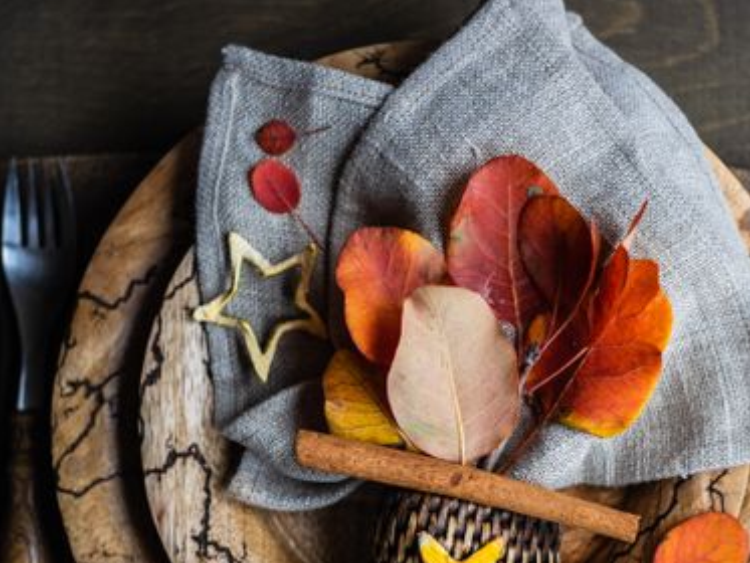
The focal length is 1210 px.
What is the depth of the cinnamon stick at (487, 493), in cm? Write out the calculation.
Edges: (292, 445), (641, 525)
Real size: about 16.9 cm
Size in pixels = sqrt((641 - 292)^2 + (525 - 445)^2) = 358 px
Depth = focal length * real size / size in pixels = 1210 * 16.9 / 358 = 57.1 cm
